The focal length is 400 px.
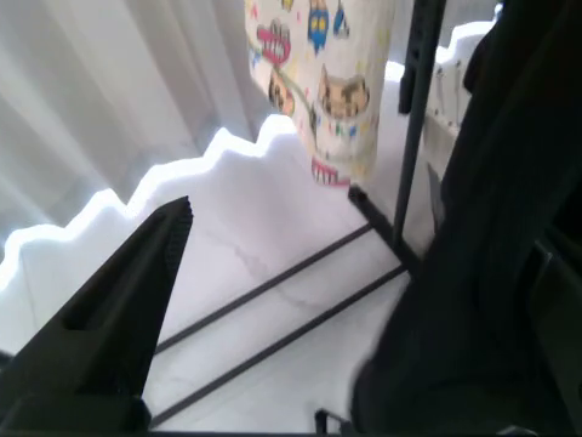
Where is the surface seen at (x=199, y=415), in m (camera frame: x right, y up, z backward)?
(-0.188, -0.408, -0.816)

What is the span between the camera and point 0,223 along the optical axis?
1120 millimetres

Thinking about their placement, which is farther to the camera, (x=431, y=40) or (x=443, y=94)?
(x=443, y=94)

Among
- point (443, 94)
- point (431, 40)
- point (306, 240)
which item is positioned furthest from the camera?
point (306, 240)

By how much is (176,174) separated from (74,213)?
0.30 meters

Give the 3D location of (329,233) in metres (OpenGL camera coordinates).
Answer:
(0.101, -0.040, -1.031)

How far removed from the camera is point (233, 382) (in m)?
0.85

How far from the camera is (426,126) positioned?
2.232 ft

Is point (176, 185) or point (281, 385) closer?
point (281, 385)

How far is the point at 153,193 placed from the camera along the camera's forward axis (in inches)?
45.06

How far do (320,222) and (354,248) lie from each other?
0.12m

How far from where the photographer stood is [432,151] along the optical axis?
0.69 metres

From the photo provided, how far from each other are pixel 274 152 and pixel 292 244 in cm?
32.2

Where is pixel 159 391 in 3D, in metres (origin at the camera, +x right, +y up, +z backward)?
(-0.281, -0.371, -0.849)

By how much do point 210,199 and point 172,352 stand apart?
42.3 centimetres

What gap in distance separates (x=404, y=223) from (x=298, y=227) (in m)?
0.27

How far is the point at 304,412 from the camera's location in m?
0.80

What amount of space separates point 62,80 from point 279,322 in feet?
2.63

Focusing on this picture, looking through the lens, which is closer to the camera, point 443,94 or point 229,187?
point 443,94

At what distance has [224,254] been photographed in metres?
1.02

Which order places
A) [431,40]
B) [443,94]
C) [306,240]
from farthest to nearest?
[306,240]
[443,94]
[431,40]

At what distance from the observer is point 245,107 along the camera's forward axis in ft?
4.25

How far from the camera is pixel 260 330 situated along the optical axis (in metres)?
0.91
